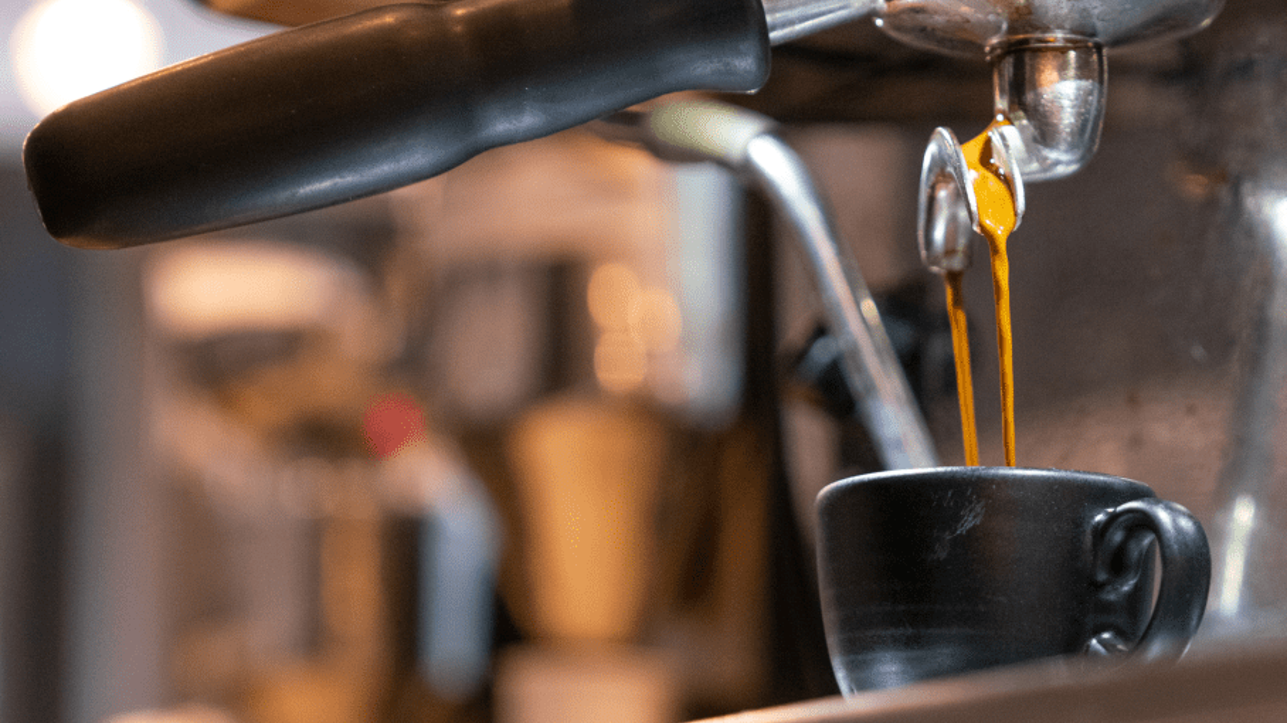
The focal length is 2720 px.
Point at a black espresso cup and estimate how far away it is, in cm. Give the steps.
Location: (1001, 572)
Edges: (819, 577), (1208, 563)
Apparent span = √((1208 - 819)² + (577 - 563)²) = 389 px
True span ≈ 7.2 cm
Distance = focal length × true span / apparent span = 2720 × 7.2 / 389 = 50.3 cm
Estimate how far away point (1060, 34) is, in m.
0.553
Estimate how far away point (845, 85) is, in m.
0.717
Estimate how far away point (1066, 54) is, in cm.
55.6
